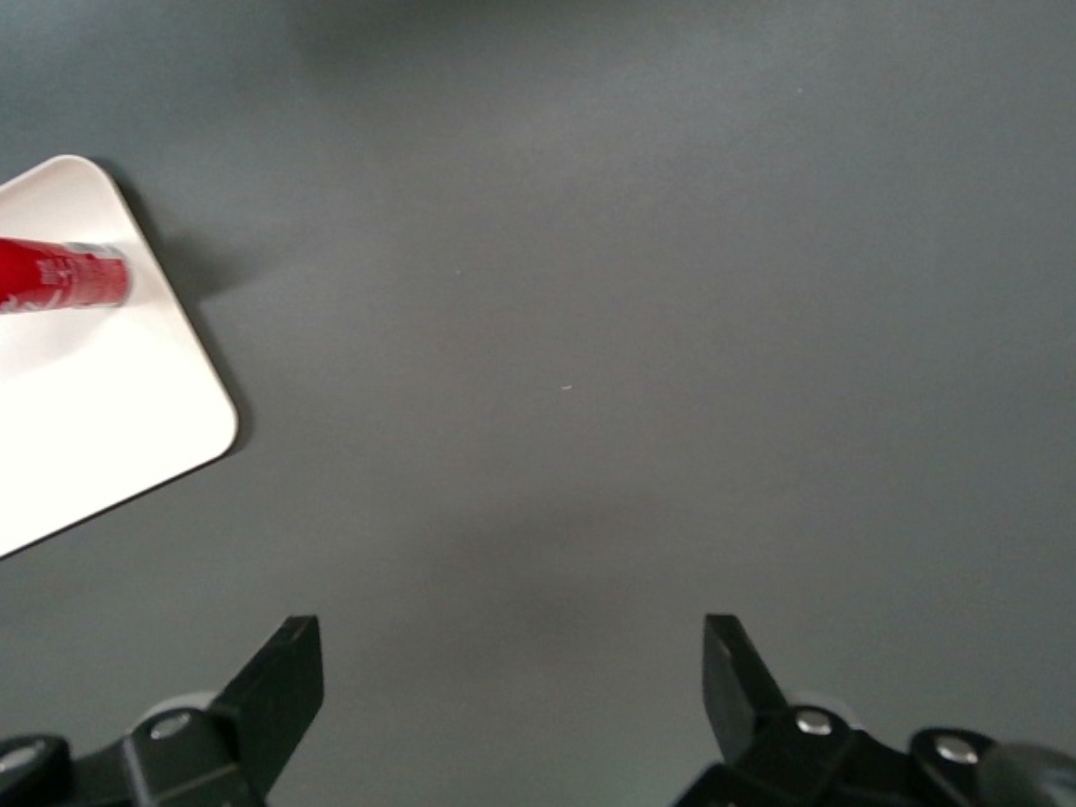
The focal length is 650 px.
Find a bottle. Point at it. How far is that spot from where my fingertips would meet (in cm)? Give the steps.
Where the fingertips would meet: pixel (505, 626), depth ≈ 15.5 cm
Bottle: pixel (59, 278), depth ≈ 46.2 cm
Forward = object depth − fingertip depth = 46.2 − 15.5 = 30.7 cm
Right of the fingertips ≈ -34.0 cm
Down from the fingertips ≈ -14.4 cm
Distance = √(forward² + right² + down²) = √(30.7² + (-34.0)² + (-14.4)²) = 48.0 cm
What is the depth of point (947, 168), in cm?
48.6
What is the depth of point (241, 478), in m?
0.563
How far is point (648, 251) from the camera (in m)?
0.509
